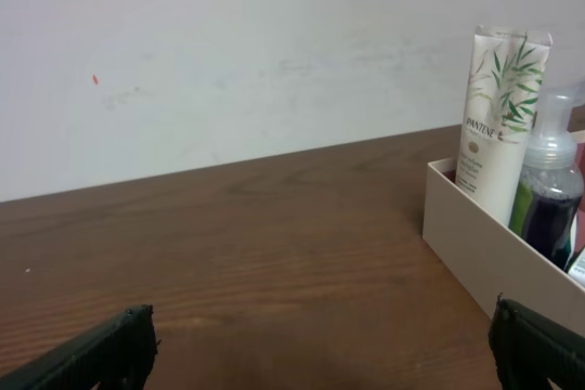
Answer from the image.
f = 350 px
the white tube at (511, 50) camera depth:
23.8 cm
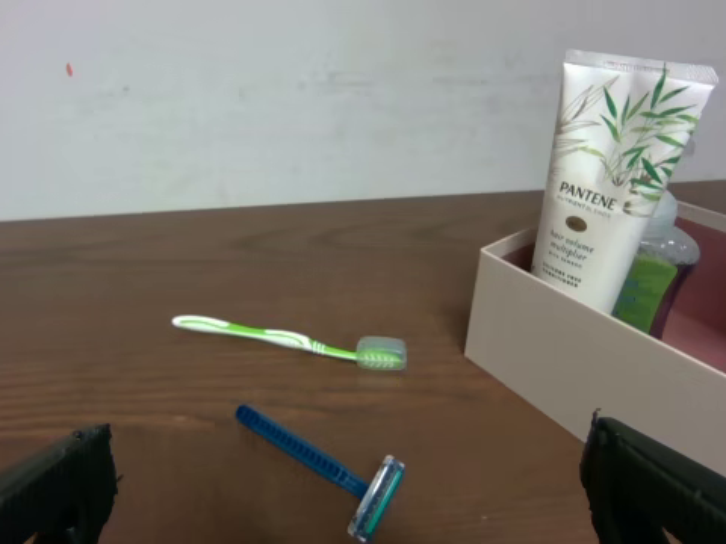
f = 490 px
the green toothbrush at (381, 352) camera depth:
35.5 cm
